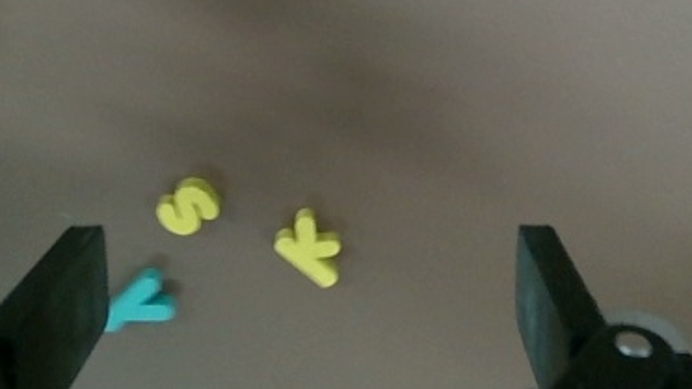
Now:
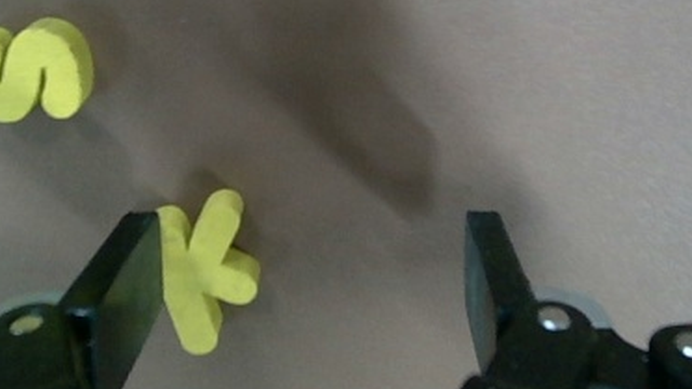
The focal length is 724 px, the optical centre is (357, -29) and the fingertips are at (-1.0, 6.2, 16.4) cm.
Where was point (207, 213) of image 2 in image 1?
[297, 223]
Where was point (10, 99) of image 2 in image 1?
[188, 222]
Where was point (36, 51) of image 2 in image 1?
[185, 196]
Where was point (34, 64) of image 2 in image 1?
[188, 202]
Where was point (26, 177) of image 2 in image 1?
[216, 253]
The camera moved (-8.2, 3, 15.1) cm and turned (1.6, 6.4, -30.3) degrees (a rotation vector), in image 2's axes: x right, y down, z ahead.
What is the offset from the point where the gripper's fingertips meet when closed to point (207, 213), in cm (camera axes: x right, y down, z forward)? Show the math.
Same point in image 1: (297, 223)
Lens distortion: small
Without the rotation = (297, 223) rotated by (-1.6, -6.4, 30.3) degrees = (88, 163)
Disparity in x = 88 - 207 = -119 px
Pixels from centre = 88 - 357 = -269 px
Depth = (focal length * move right - pixels from centre * move ahead) / disparity = (724 * (-8.2) - (-269) * 15.1) / (-119) = (-5936.8 - (-4061.9)) / (-119) = -1874.9 / (-119) = 15.8 cm
Right of the camera = (x - centre x) * depth / focal length = (207 - 357) * 15.8 / 724 = -3.3 cm
Down from the camera = (y - centre y) * depth / focal length = (213 - (-29)) * 15.8 / 724 = 5.3 cm
From the fingertips = (right, down, depth) - fingertips = (-3.3, 5.3, 15.8) - (-1.0, 6.2, 16.4) = (-2.3, -0.9, -0.6) cm
Between the fingers? maybe
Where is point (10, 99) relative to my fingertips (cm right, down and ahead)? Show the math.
Same point in image 1: (188, 222)
Lens distortion: small
Without the rotation = (188, 222) rotated by (-1.6, -6.4, 30.3) degrees = (-14, 107)
Disparity in x = -14 - 10 = -24 px
Pixels from centre = -14 - 357 = -371 px
Depth = (focal length * move right - pixels from centre * move ahead) / disparity = (724 * (-8.2) - (-371) * 15.1) / (-24) = (-5936.8 - (-5602.1)) / (-24) = -334.7 / (-24) = 13.9 cm
Right of the camera = (x - centre x) * depth / focal length = (10 - 357) * 13.9 / 724 = -6.7 cm
Down from the camera = (y - centre y) * depth / focal length = (99 - (-29)) * 13.9 / 724 = 2.5 cm
From the fingertips = (right, down, depth) - fingertips = (-6.7, 2.5, 13.9) - (-1.0, 6.2, 16.4) = (-5.7, -3.7, -2.5) cm
Between the fingers? no
